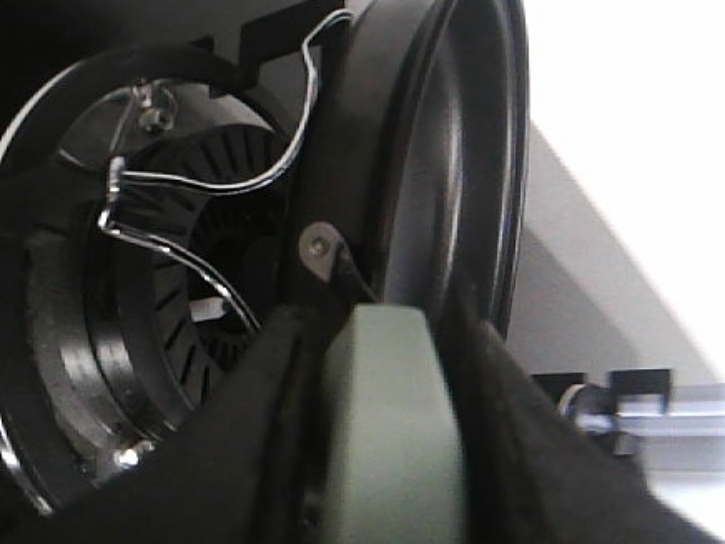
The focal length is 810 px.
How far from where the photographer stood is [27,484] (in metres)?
0.23

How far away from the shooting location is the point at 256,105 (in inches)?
12.57

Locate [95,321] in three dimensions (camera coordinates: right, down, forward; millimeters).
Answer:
(-77, 14, 242)

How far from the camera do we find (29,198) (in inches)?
8.71

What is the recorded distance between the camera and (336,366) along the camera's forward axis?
11.1 cm

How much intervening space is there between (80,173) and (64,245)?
2.2 cm

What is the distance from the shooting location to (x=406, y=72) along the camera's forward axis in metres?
0.18

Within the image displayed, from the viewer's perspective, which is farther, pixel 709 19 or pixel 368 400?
pixel 709 19

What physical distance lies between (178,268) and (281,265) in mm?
83

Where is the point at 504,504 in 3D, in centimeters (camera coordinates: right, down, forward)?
(1.4, 2.2, 8.2)

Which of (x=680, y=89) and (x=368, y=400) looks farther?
(x=680, y=89)

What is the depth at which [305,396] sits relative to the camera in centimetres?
10.4

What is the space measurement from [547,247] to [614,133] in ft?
0.34

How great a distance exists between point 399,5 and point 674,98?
0.45 metres

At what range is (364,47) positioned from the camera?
0.19 metres

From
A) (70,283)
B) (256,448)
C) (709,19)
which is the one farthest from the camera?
(709,19)

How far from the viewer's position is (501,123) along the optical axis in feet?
1.02

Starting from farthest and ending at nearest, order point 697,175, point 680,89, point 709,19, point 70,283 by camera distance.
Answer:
1. point 697,175
2. point 680,89
3. point 709,19
4. point 70,283

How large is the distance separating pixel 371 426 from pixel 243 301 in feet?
0.61

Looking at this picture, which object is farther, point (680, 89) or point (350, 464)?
point (680, 89)

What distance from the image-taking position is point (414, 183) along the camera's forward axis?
303 mm

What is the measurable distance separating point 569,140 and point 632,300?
0.24 m

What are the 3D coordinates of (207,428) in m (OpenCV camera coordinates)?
(-0.016, 0.016, 0.087)
